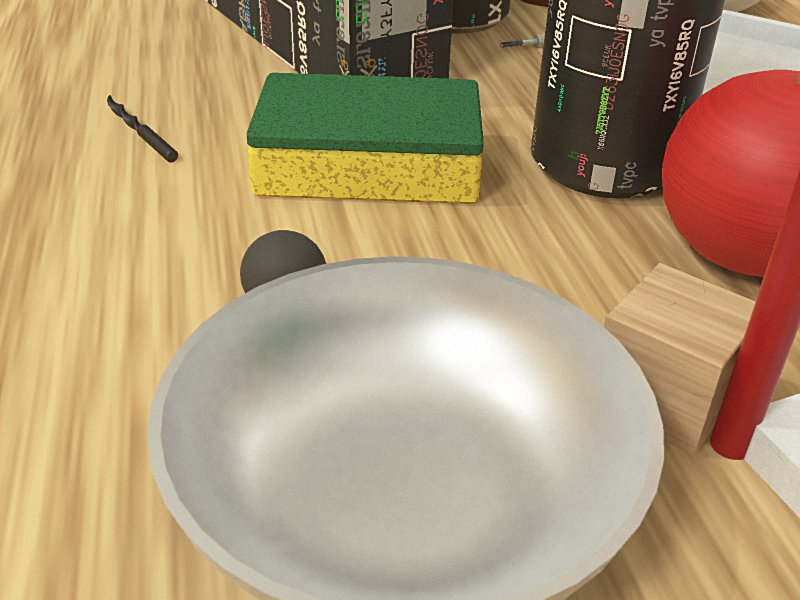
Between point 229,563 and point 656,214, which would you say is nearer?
point 229,563

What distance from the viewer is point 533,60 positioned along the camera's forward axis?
0.47 metres

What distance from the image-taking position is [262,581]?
0.17 m

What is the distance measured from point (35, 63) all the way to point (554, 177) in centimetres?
26.9

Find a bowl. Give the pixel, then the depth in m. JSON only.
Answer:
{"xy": [405, 436], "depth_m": 0.246}

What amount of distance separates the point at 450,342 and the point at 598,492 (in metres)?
0.07

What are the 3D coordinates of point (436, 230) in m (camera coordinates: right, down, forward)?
(0.014, -0.026, 0.336)

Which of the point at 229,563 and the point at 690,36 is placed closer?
the point at 229,563

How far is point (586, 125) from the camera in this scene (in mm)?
338

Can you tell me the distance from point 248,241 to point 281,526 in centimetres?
13.5

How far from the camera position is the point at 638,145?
0.34 m

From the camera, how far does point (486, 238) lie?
13.10 inches

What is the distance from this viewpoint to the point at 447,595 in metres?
0.20

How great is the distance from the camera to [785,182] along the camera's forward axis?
0.900 ft

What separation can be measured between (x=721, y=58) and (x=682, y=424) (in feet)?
0.95

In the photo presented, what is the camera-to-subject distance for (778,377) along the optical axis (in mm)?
231

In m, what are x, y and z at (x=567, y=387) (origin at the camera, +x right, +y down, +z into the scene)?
(0.046, 0.024, 0.245)

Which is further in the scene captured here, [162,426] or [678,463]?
[678,463]

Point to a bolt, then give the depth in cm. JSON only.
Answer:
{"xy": [534, 41], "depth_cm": 47.7}
